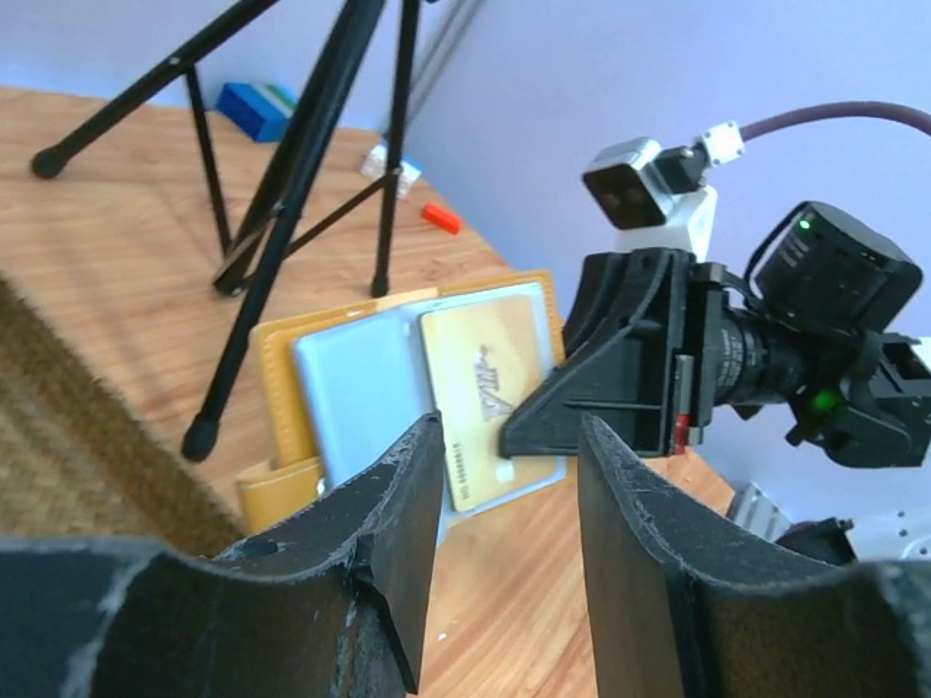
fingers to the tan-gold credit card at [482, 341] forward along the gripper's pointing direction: 9.2cm
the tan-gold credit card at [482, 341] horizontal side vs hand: left
